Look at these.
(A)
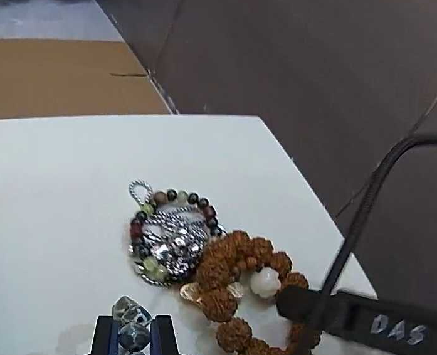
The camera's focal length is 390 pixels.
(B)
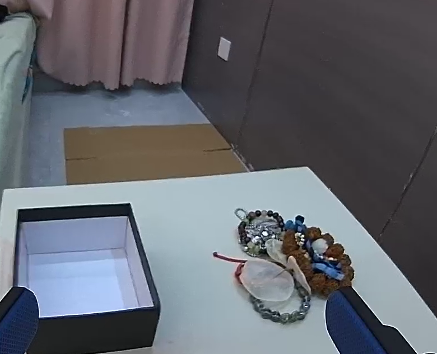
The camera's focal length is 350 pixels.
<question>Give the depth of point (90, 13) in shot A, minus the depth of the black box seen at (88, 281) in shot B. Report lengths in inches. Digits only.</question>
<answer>44.6</answer>
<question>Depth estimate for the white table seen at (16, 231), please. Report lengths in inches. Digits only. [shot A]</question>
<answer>7.4</answer>
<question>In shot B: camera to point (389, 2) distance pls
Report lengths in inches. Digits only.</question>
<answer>27.1</answer>
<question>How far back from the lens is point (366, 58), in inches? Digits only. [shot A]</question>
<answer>25.0</answer>
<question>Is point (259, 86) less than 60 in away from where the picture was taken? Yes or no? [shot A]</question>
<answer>Yes</answer>
